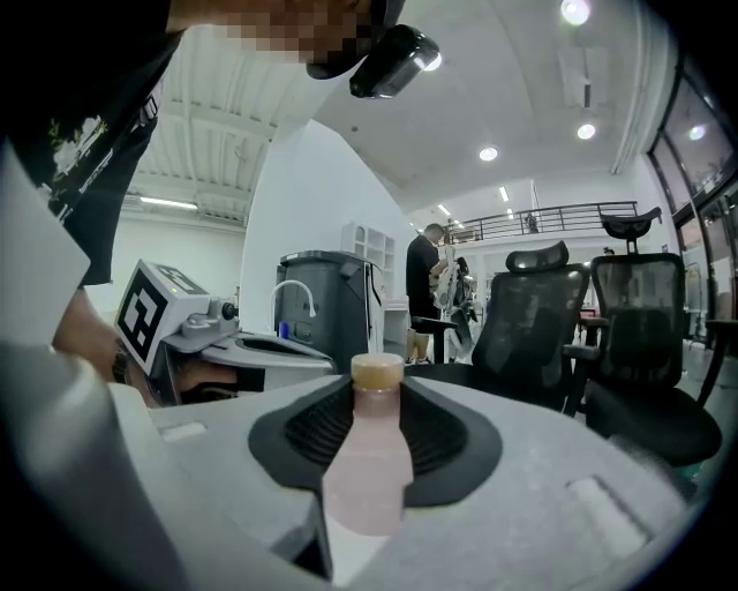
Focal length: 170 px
distance from the point located at (324, 301) to point (501, 253) in m?
5.8 m
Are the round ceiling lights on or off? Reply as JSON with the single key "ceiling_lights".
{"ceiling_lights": "on"}
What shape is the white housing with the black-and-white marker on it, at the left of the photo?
It is boxy, roughly like a cube.
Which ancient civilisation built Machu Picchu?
Machu Picchu was built by the Inca in the 15th century.
Find the real distance, not the image one, between point (266, 274) and point (349, 247). Give it in m.
1.6 m
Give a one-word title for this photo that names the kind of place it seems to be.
Workspace
